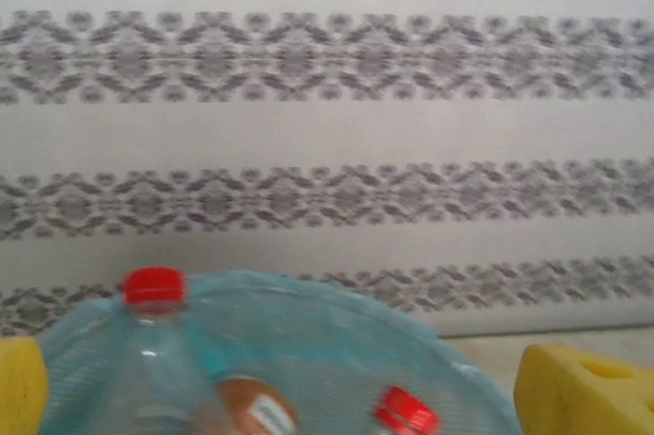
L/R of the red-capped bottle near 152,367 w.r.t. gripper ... left
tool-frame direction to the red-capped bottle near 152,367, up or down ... down
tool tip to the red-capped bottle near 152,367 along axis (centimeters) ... 11.6
